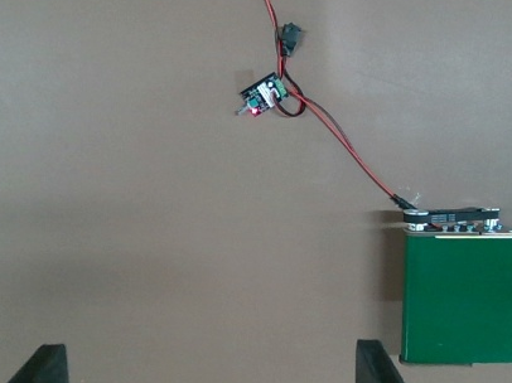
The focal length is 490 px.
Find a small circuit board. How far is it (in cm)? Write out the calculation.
Position in the image: (265, 92)
Edges: (238, 110), (283, 84)
Span in the image = √((283 - 238)² + (110 - 84)²) = 52 px
Actual span ≈ 6.3 cm
Distance from the camera = focal length × actual span / span in the image = 490 × 6.3 / 52 = 59.4 cm
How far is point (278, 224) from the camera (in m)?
0.619
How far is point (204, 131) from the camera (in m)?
0.610
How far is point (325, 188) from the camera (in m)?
0.616
